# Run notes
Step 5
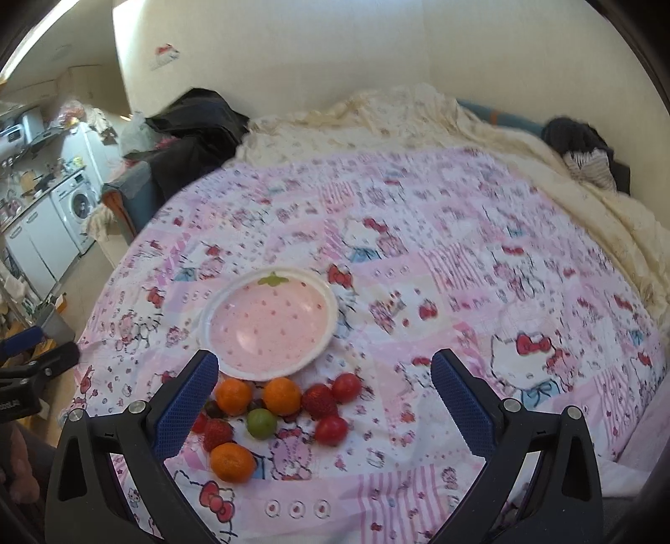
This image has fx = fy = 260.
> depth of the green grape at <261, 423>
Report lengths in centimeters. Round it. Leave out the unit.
22
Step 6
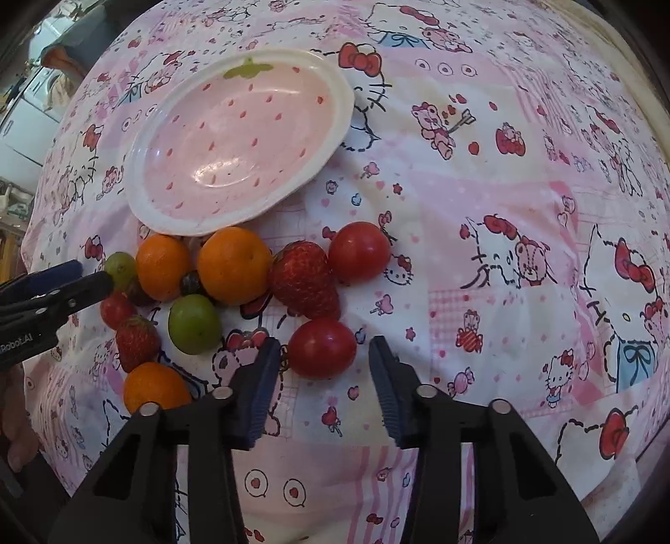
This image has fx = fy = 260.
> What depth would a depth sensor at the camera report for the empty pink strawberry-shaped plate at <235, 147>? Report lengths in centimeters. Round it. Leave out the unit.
18
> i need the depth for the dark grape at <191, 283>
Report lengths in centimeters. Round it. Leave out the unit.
14
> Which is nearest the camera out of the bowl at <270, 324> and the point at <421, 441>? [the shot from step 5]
point at <421, 441>
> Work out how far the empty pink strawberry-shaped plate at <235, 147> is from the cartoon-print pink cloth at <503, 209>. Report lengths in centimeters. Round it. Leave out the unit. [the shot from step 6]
20
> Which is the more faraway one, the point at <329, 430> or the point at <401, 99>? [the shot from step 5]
point at <401, 99>
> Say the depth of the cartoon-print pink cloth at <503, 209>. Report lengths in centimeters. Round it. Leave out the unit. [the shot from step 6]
14
